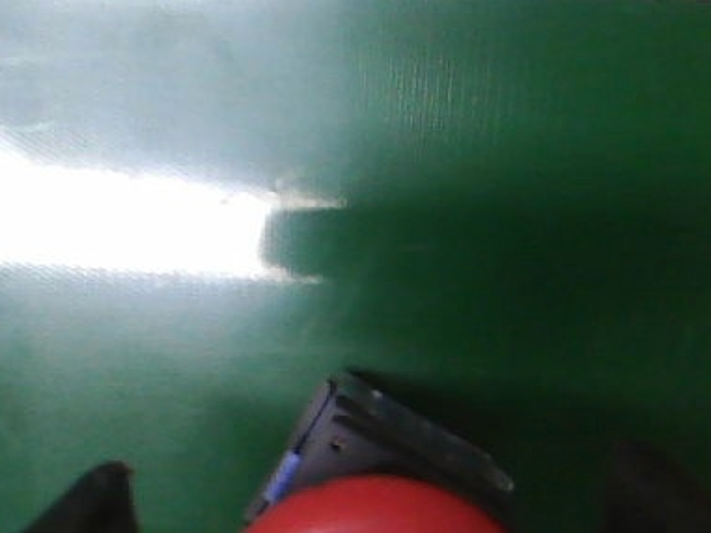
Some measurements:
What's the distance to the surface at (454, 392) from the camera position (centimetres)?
17.1
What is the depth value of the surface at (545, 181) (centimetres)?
17.0
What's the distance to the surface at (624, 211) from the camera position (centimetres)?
17.0
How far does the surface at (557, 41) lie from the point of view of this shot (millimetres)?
171
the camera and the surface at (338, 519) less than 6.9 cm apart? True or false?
false
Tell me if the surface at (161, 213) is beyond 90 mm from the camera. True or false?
true
